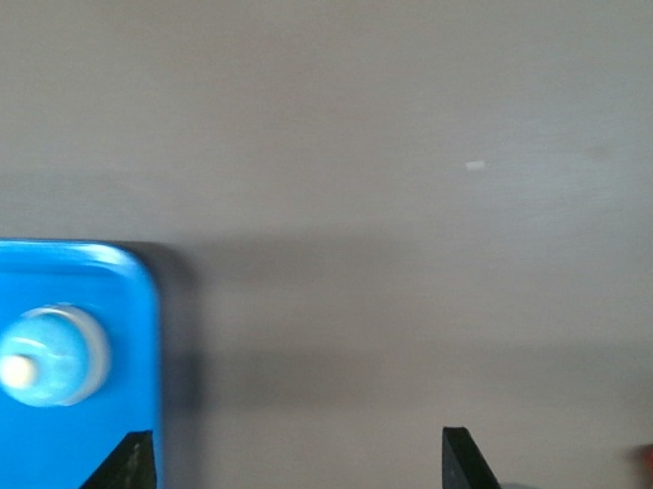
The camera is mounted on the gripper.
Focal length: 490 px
**Question:** Operator question: is the point at (48, 355) to the gripper's left in this view?
**Answer:** yep

**Question:** From the tips of the fingers, how far forward along the approach axis is the point at (48, 355)? (Unit: centimetres) Number only.
**Answer:** 12.5

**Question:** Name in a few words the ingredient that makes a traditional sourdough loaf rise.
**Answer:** sourdough starter

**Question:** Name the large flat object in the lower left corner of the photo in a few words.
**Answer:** blue tray

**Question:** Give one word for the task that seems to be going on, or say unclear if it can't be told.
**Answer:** unclear

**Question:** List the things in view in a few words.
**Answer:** blue tray, light blue round object with pale top, black gripper fingers, grey surface, bit of something red

